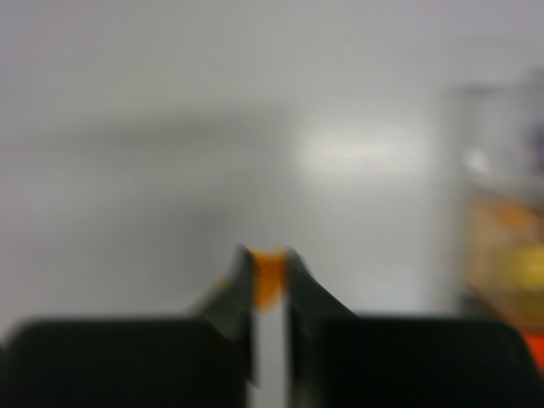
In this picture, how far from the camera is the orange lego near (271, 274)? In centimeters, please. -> 13.6
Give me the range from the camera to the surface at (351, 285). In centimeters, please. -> 27.1
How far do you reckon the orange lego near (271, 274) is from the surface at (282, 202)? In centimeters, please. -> 12.6
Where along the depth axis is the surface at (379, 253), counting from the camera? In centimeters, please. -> 26.7
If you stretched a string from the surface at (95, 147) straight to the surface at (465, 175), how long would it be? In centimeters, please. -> 28.3
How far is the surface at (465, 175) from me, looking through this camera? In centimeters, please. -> 25.7
